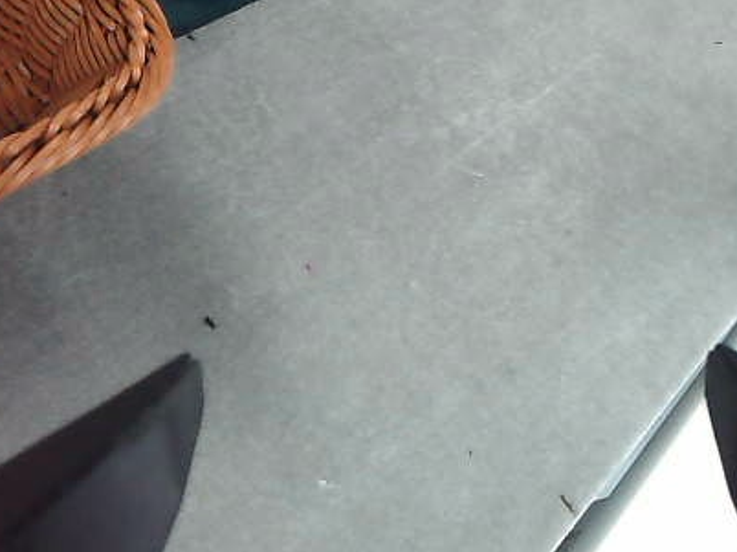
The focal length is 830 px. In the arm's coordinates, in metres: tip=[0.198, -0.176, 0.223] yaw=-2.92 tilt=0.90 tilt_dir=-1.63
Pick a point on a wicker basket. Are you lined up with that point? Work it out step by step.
Wicker basket: pixel (30, 44)
Going straight down, the gripper lands at: (270, 522)
Error right in the image ~ -0.106 m
Error up in the image ~ 0.155 m
Image right, in the arm's axes = (cos(yaw), sin(yaw)) = (cos(-2.92), sin(-2.92)) = (-0.976, -0.220)
Image up, in the arm's axes = (-sin(yaw), cos(yaw)) = (0.220, -0.976)
Move = error right * image right + error up * image up = -0.106 * (-0.976, -0.220) + 0.155 * (0.220, -0.976) = (0.138, -0.128) m
Goal = tip + move = (0.198, -0.176) + (0.138, -0.128) = (0.336, -0.304) m
Length of the move = sqrt(0.138**2 + (-0.128)**2) = 0.188 m
Lined up (within 0.02 m)? 0.188 >= 0.02, so no
